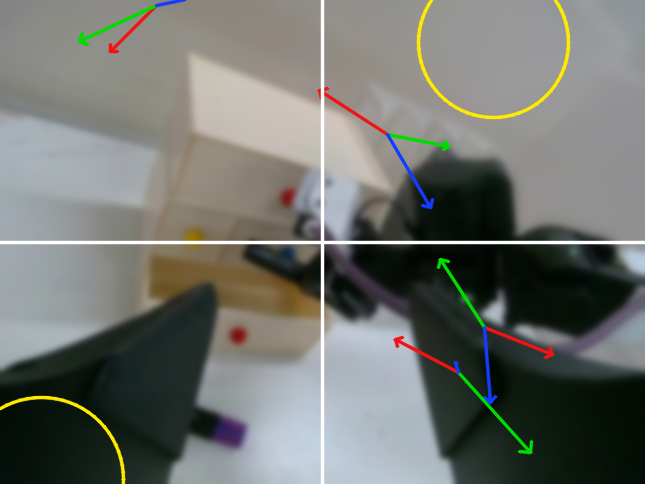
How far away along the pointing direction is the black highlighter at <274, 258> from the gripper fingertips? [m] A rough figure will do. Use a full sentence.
The forward offset of the black highlighter at <274, 258> from the gripper's fingertips along the gripper's pointing direction is 0.15 m.
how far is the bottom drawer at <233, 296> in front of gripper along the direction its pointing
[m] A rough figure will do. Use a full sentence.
Depth-wise, along the approach, the bottom drawer at <233, 296> lies in front of the fingers by 0.21 m.
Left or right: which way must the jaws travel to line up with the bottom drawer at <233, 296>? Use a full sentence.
For alignment with the bottom drawer at <233, 296>, the direction of travel is left.
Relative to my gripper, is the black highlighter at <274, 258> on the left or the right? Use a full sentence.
To center on the black highlighter at <274, 258>, the arm must translate left.
